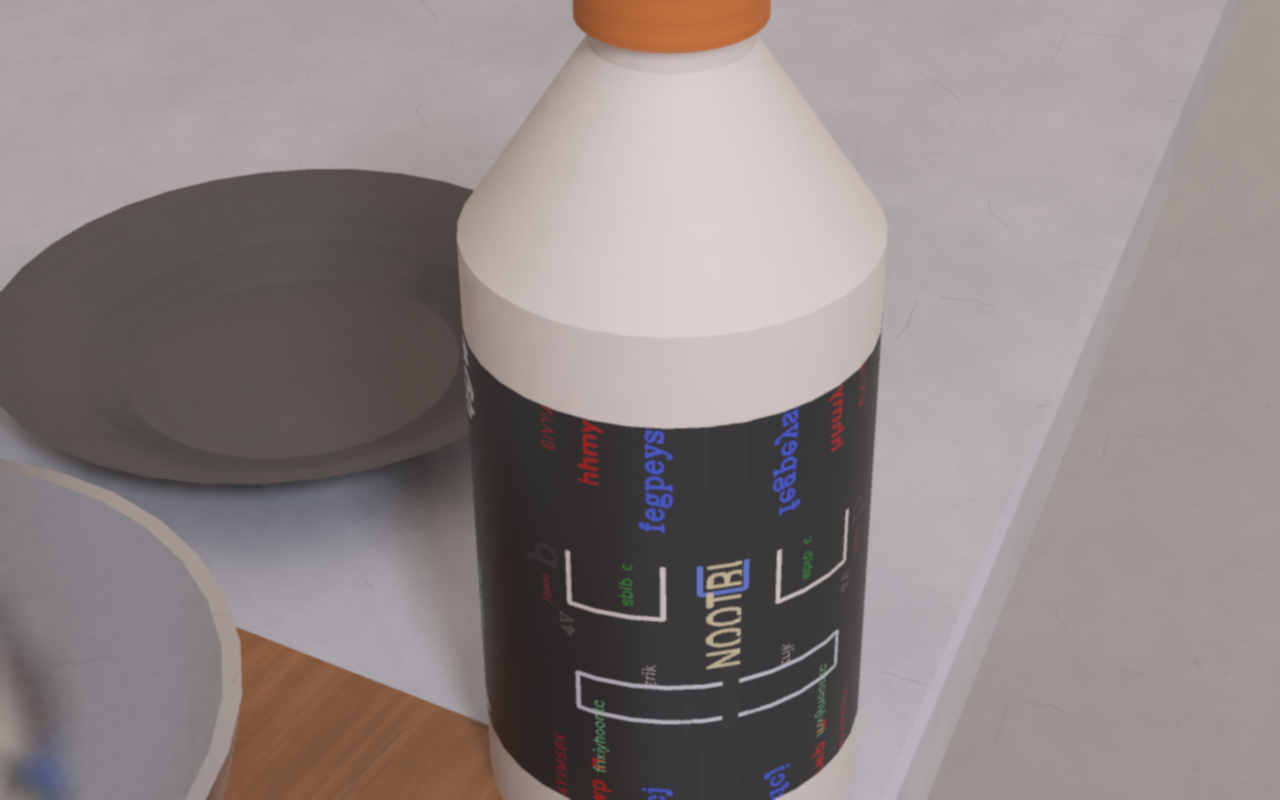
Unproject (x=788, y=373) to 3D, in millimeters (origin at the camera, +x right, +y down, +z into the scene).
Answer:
(23, -4, 323)

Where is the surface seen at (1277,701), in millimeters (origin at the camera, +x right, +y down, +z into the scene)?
(404, 191, 1349)

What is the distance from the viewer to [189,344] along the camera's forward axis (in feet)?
1.705

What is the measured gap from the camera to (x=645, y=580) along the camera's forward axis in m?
0.340

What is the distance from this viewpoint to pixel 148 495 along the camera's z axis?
0.475 meters

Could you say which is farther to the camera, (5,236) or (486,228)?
(5,236)

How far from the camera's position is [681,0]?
30.6 cm

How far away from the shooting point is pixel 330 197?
0.556 m

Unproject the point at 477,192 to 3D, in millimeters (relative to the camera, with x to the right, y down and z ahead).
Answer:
(-26, -33, 342)

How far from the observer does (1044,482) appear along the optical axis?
50.7cm

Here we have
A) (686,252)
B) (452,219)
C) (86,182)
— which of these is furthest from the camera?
(86,182)

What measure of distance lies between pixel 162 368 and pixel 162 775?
6.53 inches

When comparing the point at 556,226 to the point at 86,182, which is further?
the point at 86,182

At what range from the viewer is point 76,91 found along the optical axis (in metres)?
0.648

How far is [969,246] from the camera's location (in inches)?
22.21

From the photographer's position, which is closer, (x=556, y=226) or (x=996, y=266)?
(x=556, y=226)

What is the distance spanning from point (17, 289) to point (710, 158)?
0.255m

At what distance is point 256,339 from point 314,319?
0.052 ft

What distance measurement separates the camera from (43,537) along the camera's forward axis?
38.8 centimetres

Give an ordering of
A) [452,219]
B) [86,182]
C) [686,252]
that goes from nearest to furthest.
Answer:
1. [686,252]
2. [452,219]
3. [86,182]

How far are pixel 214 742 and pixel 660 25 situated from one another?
128 mm

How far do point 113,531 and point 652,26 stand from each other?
0.462ft

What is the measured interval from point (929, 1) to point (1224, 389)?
3.346 feet
